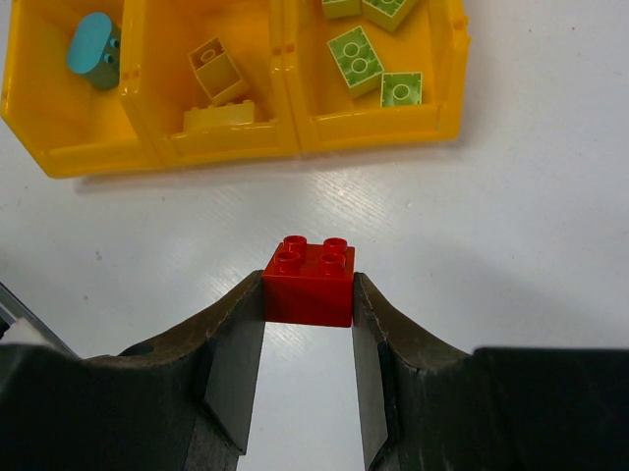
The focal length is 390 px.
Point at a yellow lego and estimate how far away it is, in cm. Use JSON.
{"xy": [219, 78], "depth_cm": 31.9}
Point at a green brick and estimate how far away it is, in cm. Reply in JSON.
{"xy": [355, 54], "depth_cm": 32.0}
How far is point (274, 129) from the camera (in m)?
0.292
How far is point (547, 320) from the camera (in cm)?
27.7
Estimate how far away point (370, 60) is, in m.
0.320
